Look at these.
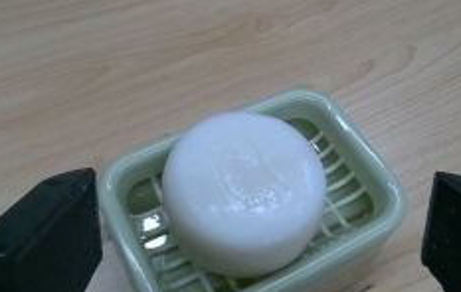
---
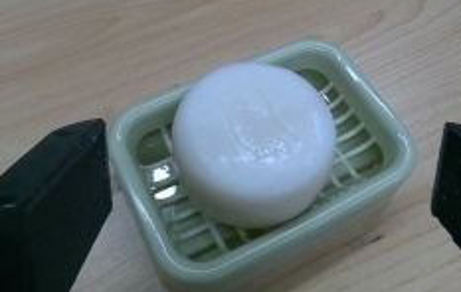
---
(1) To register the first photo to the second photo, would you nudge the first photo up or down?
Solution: Up.
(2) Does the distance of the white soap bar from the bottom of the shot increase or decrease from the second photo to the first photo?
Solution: Decrease.
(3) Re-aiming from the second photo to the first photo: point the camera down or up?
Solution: Up.
